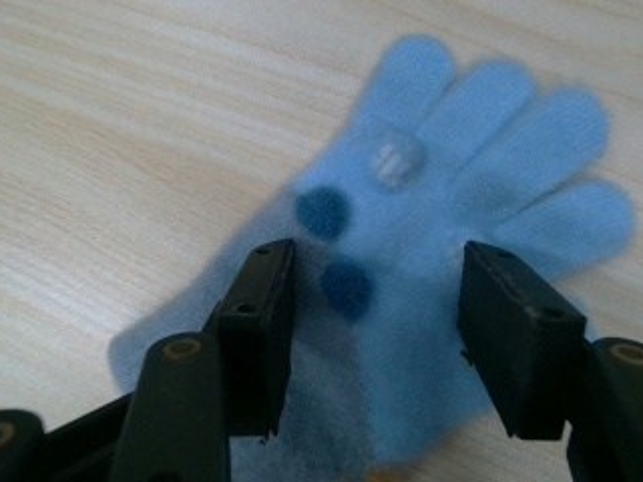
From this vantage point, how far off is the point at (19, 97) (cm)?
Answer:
12.7 cm
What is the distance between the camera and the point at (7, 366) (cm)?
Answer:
12.3 cm
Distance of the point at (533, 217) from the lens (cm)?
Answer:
11.0 cm
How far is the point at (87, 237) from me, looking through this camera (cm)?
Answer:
12.2 cm
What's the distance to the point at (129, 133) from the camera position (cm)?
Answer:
12.3 cm
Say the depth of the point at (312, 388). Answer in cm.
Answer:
11.3 cm
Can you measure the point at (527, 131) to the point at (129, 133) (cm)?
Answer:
10.7 cm
